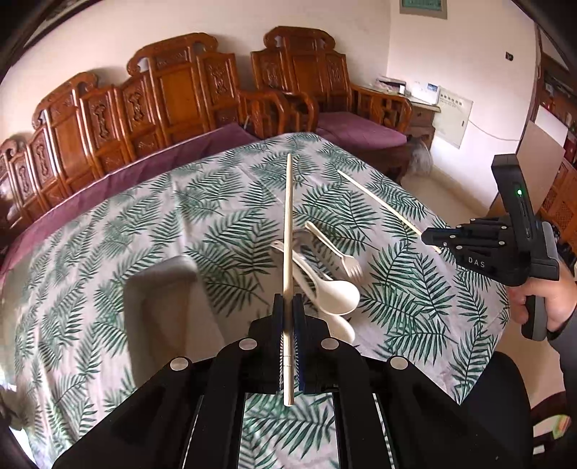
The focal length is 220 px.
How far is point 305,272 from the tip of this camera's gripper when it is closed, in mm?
198

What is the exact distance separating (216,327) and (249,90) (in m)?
1.32

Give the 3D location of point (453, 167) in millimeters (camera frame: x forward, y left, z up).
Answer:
(1323, -1308, 617)

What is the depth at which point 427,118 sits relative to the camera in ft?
3.97

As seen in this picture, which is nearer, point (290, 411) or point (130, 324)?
point (290, 411)

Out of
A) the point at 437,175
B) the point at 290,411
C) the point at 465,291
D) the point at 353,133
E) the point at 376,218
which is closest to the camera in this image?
the point at 290,411

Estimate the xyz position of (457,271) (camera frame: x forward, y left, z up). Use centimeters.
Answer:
(32.3, -31.4, -4.8)

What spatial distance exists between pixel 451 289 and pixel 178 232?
20.17 inches

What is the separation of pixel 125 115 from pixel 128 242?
96.6cm

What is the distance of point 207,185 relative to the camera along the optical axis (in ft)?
1.64

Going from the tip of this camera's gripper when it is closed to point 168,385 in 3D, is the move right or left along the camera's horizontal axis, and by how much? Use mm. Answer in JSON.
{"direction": "left", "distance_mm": 36}

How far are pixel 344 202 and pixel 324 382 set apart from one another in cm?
42.0

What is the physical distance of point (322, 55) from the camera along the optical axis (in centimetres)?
107.4

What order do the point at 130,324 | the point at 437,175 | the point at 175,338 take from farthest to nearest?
1. the point at 437,175
2. the point at 175,338
3. the point at 130,324

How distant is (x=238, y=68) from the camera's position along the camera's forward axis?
97.8 centimetres

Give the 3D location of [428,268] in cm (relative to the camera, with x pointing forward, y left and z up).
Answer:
(33.1, -24.4, -4.1)

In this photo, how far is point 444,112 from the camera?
1141 millimetres

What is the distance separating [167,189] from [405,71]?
78.52 inches

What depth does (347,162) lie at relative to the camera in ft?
1.87

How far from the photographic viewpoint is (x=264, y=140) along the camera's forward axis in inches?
25.83

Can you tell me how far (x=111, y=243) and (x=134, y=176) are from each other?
60.5 cm

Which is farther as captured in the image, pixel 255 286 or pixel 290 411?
pixel 255 286

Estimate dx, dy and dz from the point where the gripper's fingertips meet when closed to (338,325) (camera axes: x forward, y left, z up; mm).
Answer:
(132, -64, -66)

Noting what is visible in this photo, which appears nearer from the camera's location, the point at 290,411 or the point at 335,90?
the point at 290,411

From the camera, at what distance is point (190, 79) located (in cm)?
86.6

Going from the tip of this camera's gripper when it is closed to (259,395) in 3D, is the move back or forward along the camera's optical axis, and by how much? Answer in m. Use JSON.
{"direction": "forward", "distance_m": 0.085}

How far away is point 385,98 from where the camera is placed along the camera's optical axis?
105.4cm
